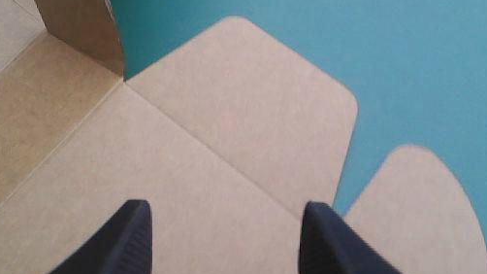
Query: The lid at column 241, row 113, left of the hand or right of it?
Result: right
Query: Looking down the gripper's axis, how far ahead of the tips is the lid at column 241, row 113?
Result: 9.5 in
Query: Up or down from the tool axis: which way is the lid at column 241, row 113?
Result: down
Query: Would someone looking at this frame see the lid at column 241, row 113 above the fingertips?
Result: yes
